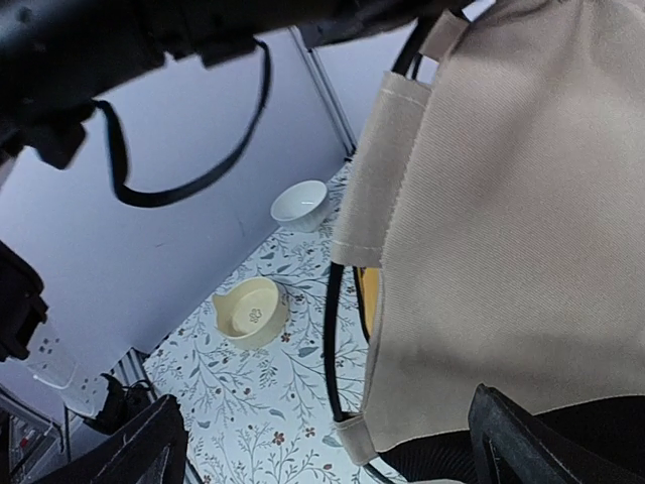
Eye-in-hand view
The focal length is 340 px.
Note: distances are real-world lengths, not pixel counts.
[request] Between pixel (149, 80) and pixel (270, 400), what's the distance?
[reply] 59.0 centimetres.
[request] what is distance between pixel (123, 257) and pixel (308, 97)
[reply] 55.2 centimetres.
[request] Range to pixel (149, 80)?
[reply] 53.9 centimetres.
[request] Which is farther from the spot the photo was taken from, pixel (270, 400) or pixel (70, 17)?
[reply] Pixel (270, 400).
[request] how far is it pixel (70, 17) to pixel (326, 146)
[reply] 82.9 centimetres.
[request] So how much further back is pixel (326, 146) than pixel (123, 257), then?
[reply] 24.9 centimetres.
